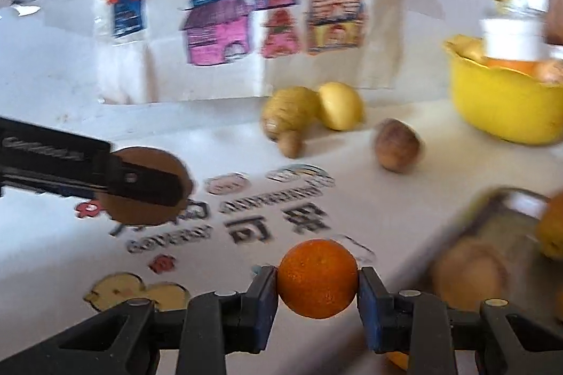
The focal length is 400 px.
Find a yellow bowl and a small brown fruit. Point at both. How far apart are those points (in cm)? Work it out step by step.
Yellow bowl: pixel (506, 103), depth ≈ 40.8 cm
Small brown fruit: pixel (397, 142), depth ≈ 36.0 cm
Offset across the image ≈ 14.9 cm
Depth offset = 40.8 − 36.0 = 4.8 cm
Total distance = √(offset across the image² + depth offset²) = √(14.9² + 4.8²) = 15.7 cm
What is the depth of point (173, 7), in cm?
36.7
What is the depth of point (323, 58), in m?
0.459
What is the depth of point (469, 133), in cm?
47.1
